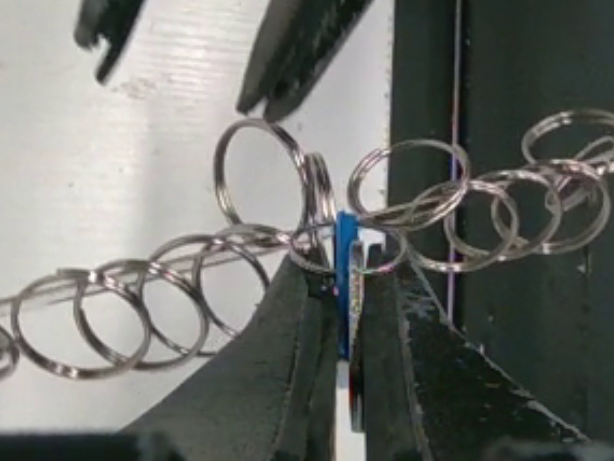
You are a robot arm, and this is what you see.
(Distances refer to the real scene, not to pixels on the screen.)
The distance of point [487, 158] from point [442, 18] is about 7 cm.
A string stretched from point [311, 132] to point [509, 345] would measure 13 cm.
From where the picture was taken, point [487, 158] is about 44 cm away.
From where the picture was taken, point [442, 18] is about 44 cm away.
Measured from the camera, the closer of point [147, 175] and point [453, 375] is point [453, 375].
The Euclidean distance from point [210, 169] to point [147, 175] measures 3 cm.
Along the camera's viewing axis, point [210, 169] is 42 cm out.
